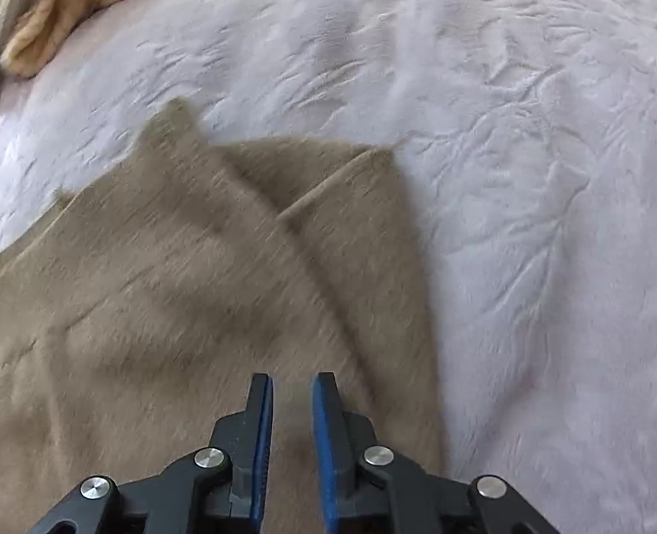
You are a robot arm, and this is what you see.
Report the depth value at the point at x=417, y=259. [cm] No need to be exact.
14 cm
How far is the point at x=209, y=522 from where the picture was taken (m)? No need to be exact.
0.06 m
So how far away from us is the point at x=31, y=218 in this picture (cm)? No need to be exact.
22 cm
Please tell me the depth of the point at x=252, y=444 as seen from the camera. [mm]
85 mm
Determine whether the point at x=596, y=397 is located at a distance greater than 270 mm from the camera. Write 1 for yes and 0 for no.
0
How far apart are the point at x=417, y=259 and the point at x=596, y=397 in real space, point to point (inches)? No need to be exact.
4 in
